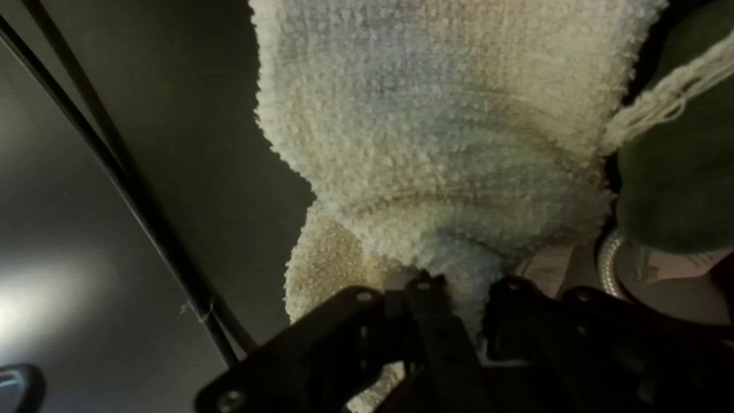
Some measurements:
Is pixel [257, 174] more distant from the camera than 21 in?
no
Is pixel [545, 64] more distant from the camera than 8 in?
no
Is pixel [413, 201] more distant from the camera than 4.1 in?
yes
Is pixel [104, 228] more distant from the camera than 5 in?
yes
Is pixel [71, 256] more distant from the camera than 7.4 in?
yes
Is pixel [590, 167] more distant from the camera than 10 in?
no
